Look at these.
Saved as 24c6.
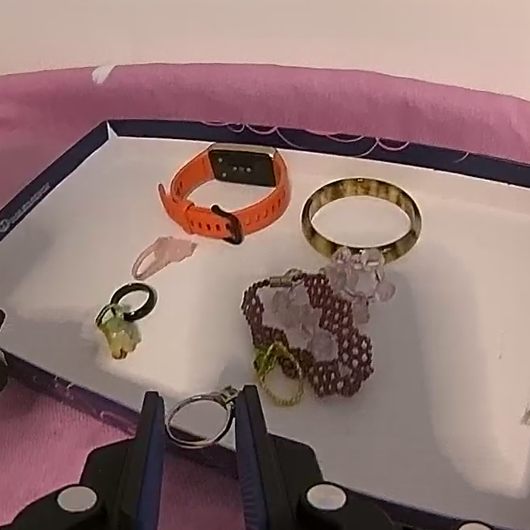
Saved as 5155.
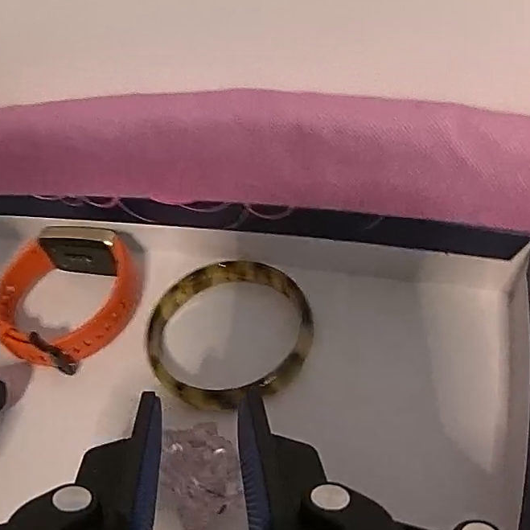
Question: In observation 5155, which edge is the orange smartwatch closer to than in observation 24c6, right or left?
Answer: Left.

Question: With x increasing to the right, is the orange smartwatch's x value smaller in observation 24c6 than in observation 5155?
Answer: No.

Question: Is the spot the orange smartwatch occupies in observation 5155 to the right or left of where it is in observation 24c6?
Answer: Left.

